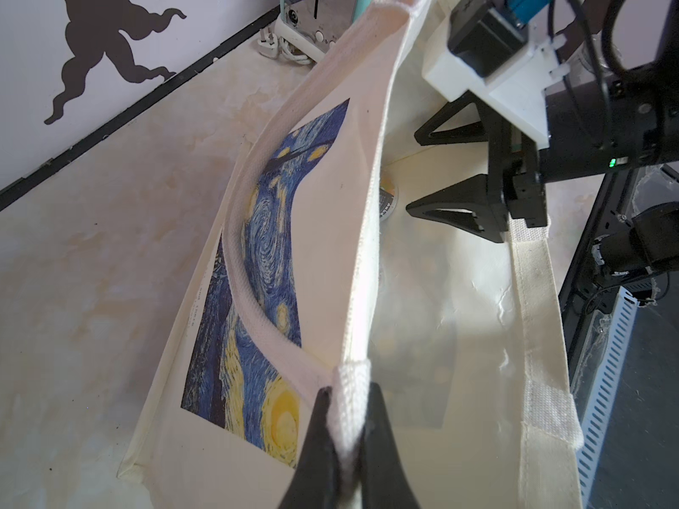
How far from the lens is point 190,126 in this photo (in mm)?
443

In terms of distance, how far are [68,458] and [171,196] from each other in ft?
0.985

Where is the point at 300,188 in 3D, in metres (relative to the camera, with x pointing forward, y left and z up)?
(0.156, 0.021, 0.035)

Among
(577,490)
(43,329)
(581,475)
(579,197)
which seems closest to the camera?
(577,490)

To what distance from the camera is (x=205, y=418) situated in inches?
7.79

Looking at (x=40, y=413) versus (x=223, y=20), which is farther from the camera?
(x=223, y=20)

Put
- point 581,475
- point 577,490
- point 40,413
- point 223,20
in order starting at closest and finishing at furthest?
point 577,490 → point 40,413 → point 581,475 → point 223,20

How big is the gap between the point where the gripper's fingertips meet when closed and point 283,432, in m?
0.053

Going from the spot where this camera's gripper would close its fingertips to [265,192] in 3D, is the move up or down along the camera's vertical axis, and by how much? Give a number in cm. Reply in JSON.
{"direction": "up", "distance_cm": 8.7}

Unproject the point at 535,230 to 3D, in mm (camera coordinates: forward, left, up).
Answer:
(261, -181, 21)

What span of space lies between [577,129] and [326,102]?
15.8 cm

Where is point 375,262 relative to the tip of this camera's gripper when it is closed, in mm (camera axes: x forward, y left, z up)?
(3, -12, 45)

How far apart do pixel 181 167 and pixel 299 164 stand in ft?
1.115

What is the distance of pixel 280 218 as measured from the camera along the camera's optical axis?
16.7 centimetres

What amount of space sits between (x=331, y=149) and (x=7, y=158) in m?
0.492

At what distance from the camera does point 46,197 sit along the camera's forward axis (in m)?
0.377

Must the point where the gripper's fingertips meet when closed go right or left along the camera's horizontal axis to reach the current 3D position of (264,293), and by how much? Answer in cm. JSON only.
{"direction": "left", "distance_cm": 4.2}

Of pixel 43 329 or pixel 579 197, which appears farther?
pixel 579 197

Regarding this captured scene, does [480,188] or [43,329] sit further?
[43,329]

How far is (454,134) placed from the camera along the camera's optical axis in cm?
26.8

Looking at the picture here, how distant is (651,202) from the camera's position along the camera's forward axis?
576 mm

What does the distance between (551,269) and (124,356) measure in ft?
1.538

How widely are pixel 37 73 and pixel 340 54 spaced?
437 mm

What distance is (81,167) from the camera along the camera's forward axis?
15.59 inches

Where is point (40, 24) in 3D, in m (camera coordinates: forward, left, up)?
(0.326, 0.351, 0.253)

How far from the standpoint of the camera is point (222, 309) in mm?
209

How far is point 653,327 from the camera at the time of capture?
0.487m
